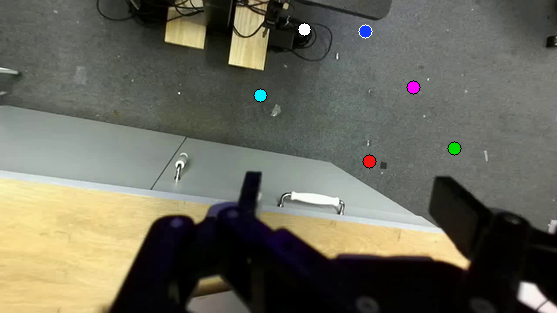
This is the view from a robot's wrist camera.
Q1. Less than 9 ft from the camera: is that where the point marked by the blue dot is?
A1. yes

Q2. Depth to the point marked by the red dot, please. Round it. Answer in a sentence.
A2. The point marked by the red dot lies at roughly 5 ft from the camera.

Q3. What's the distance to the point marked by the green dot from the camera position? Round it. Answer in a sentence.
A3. The distance between the lens and the point marked by the green dot is 5 ft.

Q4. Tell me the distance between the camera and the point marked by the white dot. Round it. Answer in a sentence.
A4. The point marked by the white dot appears at a camera distance of 4 ft.

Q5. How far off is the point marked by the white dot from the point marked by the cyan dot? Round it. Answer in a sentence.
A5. The Euclidean distance from the point marked by the cyan dot to the point marked by the white dot measures 1 ft.

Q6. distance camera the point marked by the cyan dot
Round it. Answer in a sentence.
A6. Measured from the camera, the point marked by the cyan dot is 4 ft away.

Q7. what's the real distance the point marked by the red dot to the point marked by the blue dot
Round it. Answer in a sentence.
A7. Measured in 3D, the distance from the point marked by the red dot to the point marked by the blue dot is 2 ft.

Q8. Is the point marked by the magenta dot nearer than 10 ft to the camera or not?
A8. yes

